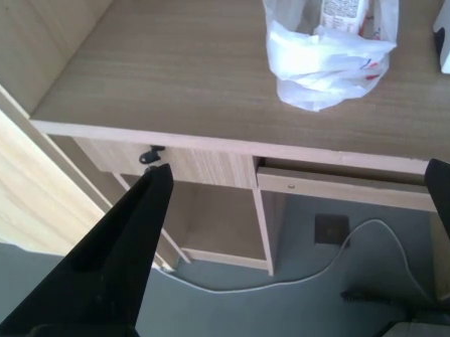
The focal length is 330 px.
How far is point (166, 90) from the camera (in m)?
0.462
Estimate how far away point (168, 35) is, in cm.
52.9
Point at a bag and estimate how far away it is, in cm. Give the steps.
Location: (328, 64)
Edge pixels: (268, 55), (388, 55)
Span in the image = 388 - 268 = 120 px
True span ≈ 14.5 cm
Distance = focal length * true span / span in the image = 330 * 14.5 / 120 = 39.9 cm
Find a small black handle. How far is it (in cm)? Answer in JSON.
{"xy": [149, 157], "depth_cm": 46.1}
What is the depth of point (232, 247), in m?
0.921
